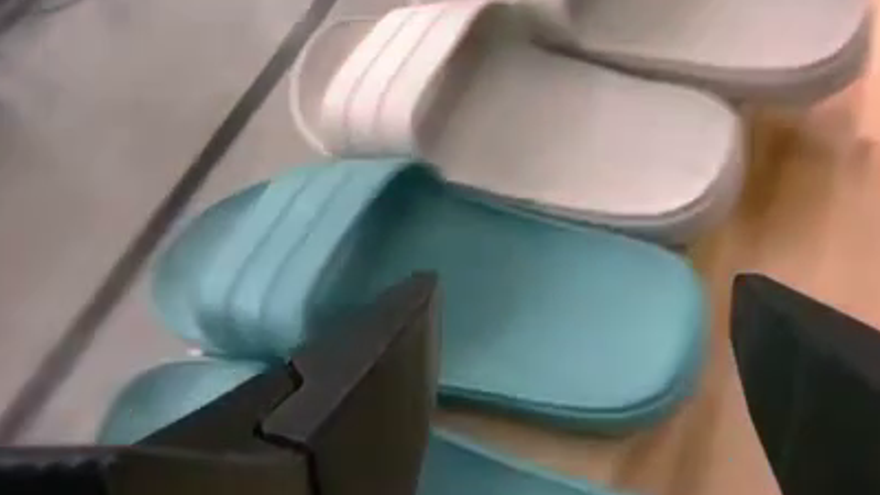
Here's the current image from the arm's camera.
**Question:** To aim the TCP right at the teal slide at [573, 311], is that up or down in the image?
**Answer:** down

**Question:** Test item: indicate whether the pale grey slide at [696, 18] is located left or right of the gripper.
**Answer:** right

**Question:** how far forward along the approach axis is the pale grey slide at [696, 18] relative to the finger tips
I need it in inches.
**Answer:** 10.7 inches

